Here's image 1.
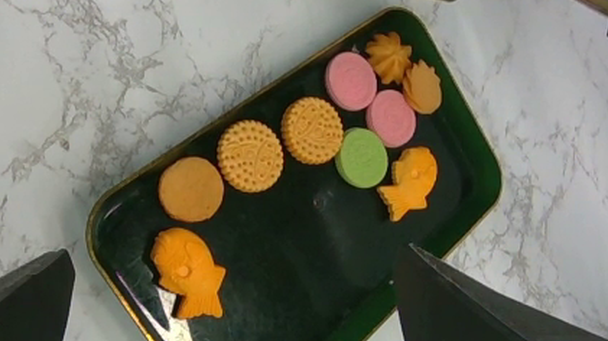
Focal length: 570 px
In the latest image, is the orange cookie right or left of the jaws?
Left.
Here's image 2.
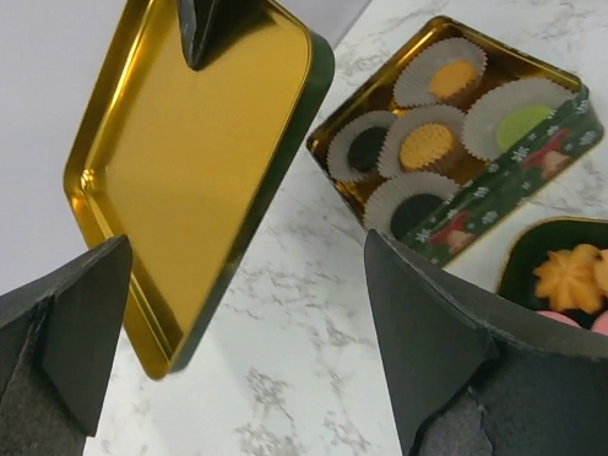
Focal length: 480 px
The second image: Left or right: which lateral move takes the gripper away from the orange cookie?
Left.
